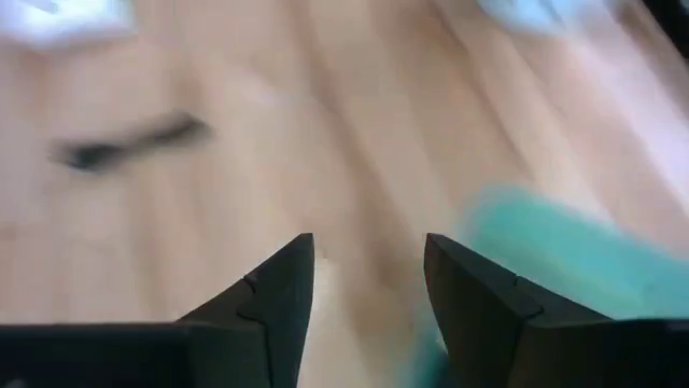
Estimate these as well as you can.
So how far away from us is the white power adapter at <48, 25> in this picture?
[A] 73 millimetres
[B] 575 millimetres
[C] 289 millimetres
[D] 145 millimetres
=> [C] 289 millimetres
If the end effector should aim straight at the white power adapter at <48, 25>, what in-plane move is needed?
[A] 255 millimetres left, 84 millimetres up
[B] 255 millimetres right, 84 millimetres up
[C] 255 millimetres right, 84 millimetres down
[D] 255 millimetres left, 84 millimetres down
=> [A] 255 millimetres left, 84 millimetres up
